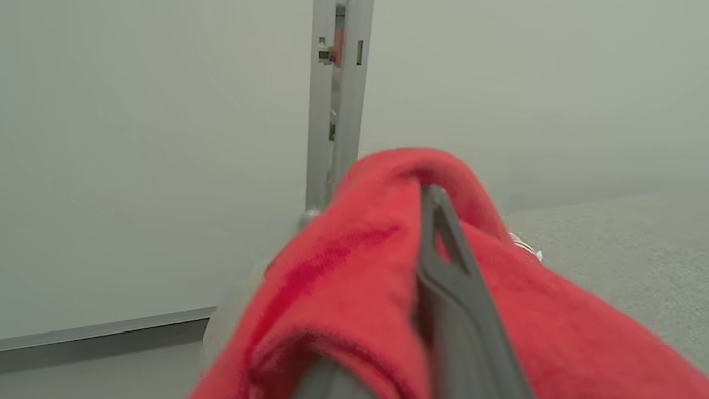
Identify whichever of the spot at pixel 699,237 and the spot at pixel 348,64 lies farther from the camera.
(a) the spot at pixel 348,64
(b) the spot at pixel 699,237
(a) the spot at pixel 348,64
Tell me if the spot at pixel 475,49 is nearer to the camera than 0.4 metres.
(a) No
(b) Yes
(a) No
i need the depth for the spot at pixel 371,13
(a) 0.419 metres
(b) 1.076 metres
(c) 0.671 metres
(c) 0.671 metres
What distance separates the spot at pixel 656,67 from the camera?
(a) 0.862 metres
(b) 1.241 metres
(a) 0.862 metres
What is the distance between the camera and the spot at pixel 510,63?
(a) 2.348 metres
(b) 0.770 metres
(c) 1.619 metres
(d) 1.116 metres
(b) 0.770 metres
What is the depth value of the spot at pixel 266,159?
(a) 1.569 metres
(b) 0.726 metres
(b) 0.726 metres
